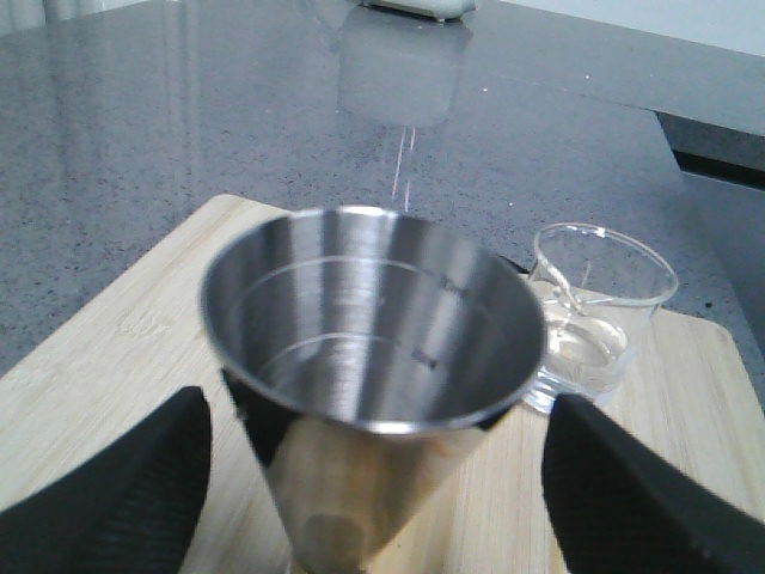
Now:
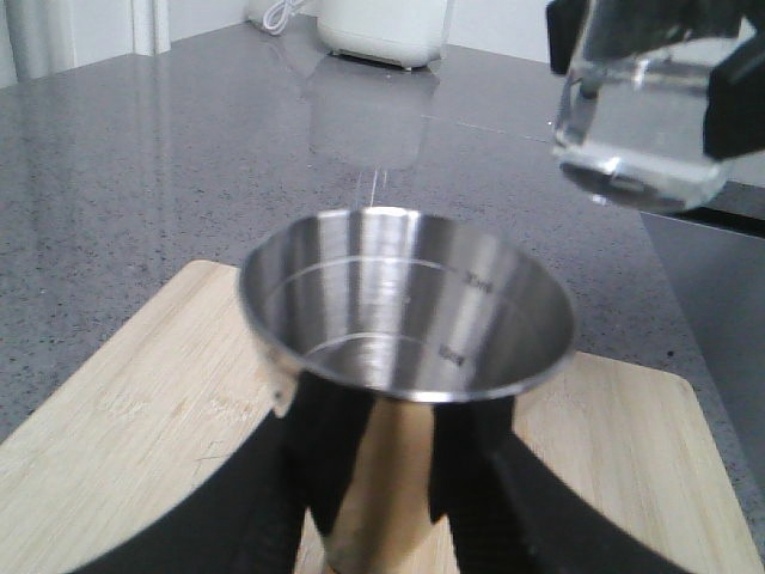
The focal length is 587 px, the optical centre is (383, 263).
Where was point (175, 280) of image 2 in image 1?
[199, 212]
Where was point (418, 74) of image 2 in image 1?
[451, 26]
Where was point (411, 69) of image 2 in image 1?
[444, 21]
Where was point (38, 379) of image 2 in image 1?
[63, 303]
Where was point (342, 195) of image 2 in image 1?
[370, 140]
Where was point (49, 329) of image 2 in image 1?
[74, 256]
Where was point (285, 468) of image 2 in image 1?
on the gripper
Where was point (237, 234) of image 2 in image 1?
[262, 175]
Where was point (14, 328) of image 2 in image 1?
[40, 253]
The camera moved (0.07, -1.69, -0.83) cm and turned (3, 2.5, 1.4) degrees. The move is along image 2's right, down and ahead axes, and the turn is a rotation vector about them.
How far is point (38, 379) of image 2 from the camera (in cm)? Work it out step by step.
Match in image 1: (63, 303)
Lens distortion: small
Without the rotation = (63, 303) rotated by (-3, -2.5, -1.4) degrees = (29, 344)
Parallax in y = 344 - 379 = -35 px
Pixels from centre = 344 - 263 = 81 px
Depth = (focal length * move down - pixels from centre * move ahead) / parallax = (587 * (-1.69) - 81 * (-0.83)) / (-35) = (-992.03 - (-67.23)) / (-35) = -924.8 / (-35) = 26.4 cm
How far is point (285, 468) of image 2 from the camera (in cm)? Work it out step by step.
Match in image 1: it moves with the camera, so can't triangulate
Depth ≈ 8.4 cm
